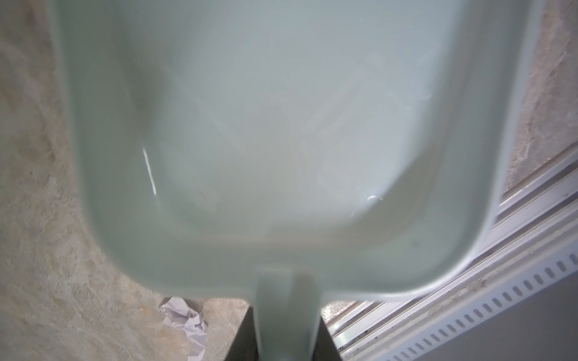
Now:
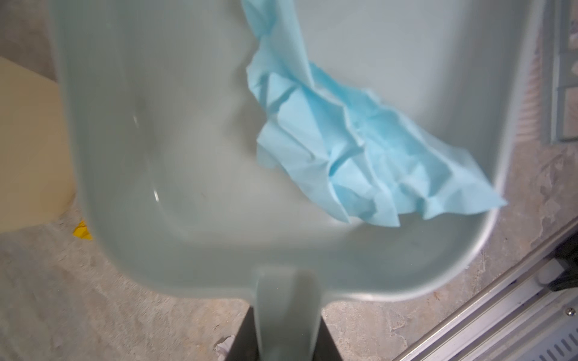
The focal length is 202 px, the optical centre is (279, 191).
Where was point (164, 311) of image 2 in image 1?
[81, 283]
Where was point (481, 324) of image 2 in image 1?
[497, 233]
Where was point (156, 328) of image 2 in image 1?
[82, 301]
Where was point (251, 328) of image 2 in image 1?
on the gripper
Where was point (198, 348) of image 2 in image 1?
[142, 311]
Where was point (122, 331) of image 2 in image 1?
[44, 310]
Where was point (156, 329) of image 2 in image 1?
[82, 302]
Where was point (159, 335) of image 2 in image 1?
[90, 307]
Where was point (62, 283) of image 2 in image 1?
out of view
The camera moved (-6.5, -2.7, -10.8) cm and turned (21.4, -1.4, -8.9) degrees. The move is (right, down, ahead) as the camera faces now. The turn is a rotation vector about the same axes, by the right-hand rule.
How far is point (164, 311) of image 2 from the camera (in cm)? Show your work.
In image 1: (81, 283)
Lens distortion: small, but non-square pixels can throw off triangulation
Depth by eye ≈ 29.1 cm
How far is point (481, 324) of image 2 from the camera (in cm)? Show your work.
In image 1: (497, 233)
Lens distortion: small, but non-square pixels can throw off triangulation
Depth by eye ≈ 26.6 cm
